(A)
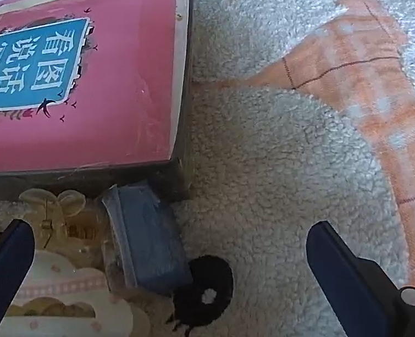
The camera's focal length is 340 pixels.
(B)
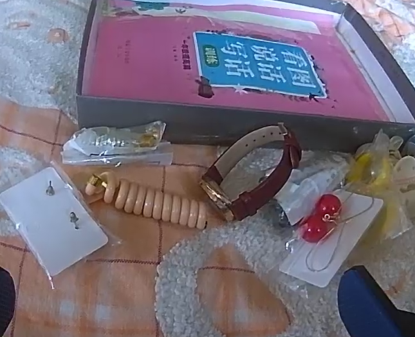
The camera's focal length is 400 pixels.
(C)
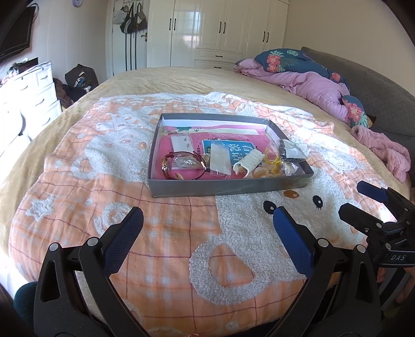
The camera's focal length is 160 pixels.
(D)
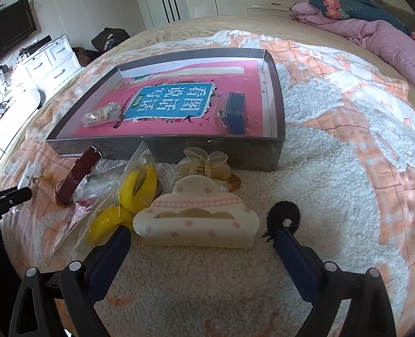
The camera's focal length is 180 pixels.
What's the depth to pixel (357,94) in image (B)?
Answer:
37.8 cm.
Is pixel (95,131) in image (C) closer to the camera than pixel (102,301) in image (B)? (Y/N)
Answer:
N.
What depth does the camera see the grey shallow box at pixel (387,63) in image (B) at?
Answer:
38.6 cm.
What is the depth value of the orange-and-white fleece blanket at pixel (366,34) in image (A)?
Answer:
18.4 cm.
